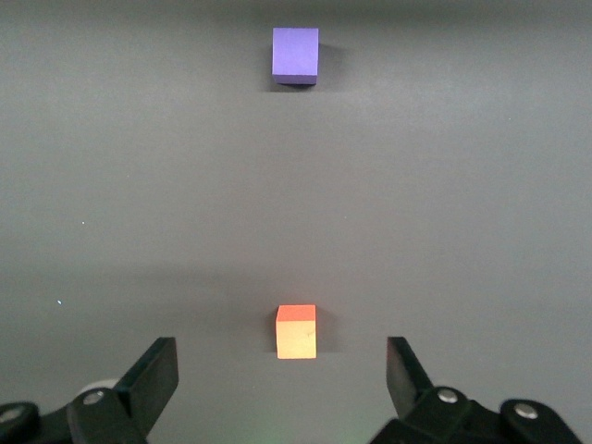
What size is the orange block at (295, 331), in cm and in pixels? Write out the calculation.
Physical size ≈ 8.1 cm
Edge pixels: (295, 305), (295, 358)
Size in pixels = 358 − 305 = 53 px
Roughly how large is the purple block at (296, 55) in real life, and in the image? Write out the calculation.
Physical size ≈ 6.0 cm
Edge pixels: (273, 55), (318, 56)
Size in pixels = √((318 − 273)² + (56 − 55)²) = 45 px
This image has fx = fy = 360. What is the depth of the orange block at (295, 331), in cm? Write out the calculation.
Depth = focal length × physical size ÷ size in pixels = 360 × 8.1 ÷ 53 = 55.0 cm
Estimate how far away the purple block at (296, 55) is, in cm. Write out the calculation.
Depth = focal length × physical size ÷ size in pixels = 360 × 6.0 ÷ 45 = 48.0 cm
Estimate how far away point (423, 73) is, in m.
0.53
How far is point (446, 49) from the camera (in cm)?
52.6
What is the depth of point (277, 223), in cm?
57.8
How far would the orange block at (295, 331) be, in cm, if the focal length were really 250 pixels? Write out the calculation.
Depth = focal length × physical size ÷ size in pixels = 250 × 8.1 ÷ 53 = 38.2 cm
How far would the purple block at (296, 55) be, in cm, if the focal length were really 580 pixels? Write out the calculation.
Depth = focal length × physical size ÷ size in pixels = 580 × 6.0 ÷ 45 = 77.3 cm
